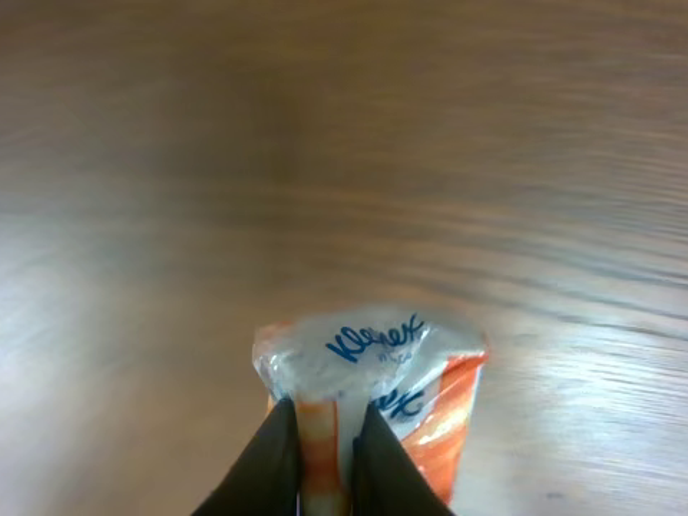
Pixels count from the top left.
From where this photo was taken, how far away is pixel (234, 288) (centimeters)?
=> Around 17.8 cm
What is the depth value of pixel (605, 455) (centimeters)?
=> Around 20.6 cm
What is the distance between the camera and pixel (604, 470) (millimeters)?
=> Around 210 mm
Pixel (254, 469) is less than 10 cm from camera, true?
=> Yes
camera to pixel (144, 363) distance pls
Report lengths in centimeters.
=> Around 19.3 cm
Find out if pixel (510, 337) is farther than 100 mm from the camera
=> Yes
